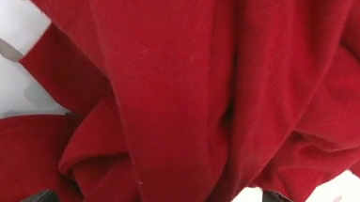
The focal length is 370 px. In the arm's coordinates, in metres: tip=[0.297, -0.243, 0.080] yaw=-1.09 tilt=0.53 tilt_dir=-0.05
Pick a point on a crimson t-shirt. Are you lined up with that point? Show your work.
Crimson t-shirt: at (182, 78)
Going straight down, the gripper lands at: (158, 197)
Offset right in the image ≈ 0.004 m
Offset up in the image ≈ 0.052 m
Image right, in the arm's axes = (cos(yaw), sin(yaw)) = (cos(-1.09), sin(-1.09)) = (0.462, -0.887)
Image up, in the arm's axes = (-sin(yaw), cos(yaw)) = (0.887, 0.462)
Move = offset right * image right + offset up * image up = 0.004 * (0.462, -0.887) + 0.052 * (0.887, 0.462) = (0.048, 0.020) m
Target = tip + move = (0.297, -0.243) + (0.048, 0.020) = (0.345, -0.223) m
Length of the move = sqrt(0.048^2 + 0.020^2) = 0.052 m
Lined up (within 0.02 m)? 0.052 >= 0.02, so no
